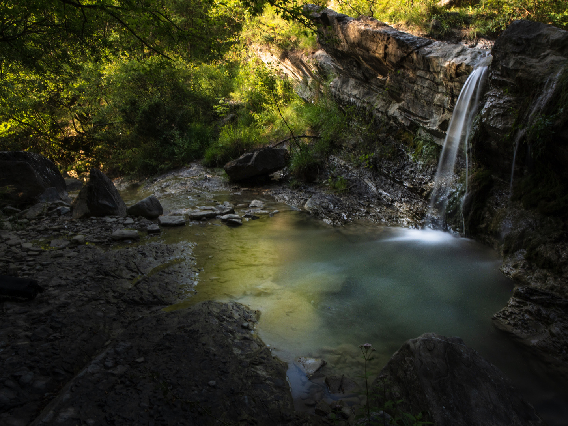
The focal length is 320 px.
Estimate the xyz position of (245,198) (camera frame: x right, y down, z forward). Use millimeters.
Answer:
(-977, -381, 8354)

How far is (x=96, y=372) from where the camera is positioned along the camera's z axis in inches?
83.1

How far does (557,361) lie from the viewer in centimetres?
279

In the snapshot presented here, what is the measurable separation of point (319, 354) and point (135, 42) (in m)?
6.26

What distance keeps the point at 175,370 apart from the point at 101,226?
4.17 m

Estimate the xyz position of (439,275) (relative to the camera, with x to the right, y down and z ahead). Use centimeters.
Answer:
(215, 87, 439)

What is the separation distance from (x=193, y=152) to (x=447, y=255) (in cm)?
963

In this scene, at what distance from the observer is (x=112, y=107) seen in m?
12.0

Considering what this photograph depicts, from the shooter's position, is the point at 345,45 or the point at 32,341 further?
the point at 345,45

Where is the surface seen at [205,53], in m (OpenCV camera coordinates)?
(-2.05, -4.17, 8.49)

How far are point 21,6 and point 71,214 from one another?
11.1 feet

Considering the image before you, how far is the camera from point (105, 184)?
6.28m

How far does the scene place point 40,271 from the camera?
3597mm

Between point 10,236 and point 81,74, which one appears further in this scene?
point 81,74

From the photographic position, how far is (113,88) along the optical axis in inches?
471

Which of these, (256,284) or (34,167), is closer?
(256,284)

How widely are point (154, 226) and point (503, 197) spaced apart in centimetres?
580

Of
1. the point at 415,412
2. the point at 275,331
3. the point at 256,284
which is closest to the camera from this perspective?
the point at 415,412

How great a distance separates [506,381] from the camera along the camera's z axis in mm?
2286

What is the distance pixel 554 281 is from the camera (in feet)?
12.2

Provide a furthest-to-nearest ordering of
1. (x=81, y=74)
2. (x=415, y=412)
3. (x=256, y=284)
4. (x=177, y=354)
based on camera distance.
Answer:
(x=81, y=74), (x=256, y=284), (x=177, y=354), (x=415, y=412)

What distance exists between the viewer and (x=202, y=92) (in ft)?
43.3

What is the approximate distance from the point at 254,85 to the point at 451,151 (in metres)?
7.85
